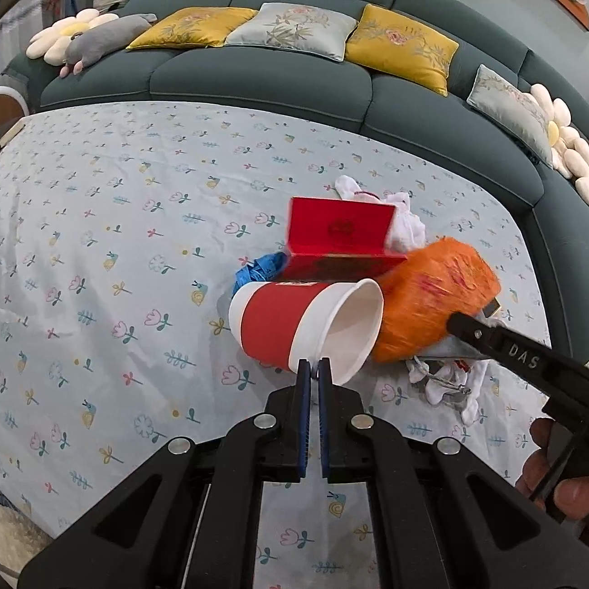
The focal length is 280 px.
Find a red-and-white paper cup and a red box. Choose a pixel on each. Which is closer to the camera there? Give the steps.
Red-and-white paper cup: pixel (281, 324), depth ~ 14.7 cm
Red box: pixel (336, 240), depth ~ 23.7 cm
Compare the depths: 14.7 < 23.7
Closer: red-and-white paper cup
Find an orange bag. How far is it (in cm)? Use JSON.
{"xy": [445, 277], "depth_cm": 20.6}
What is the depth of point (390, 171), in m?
0.35
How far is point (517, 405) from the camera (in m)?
0.22
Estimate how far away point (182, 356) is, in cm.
18.5
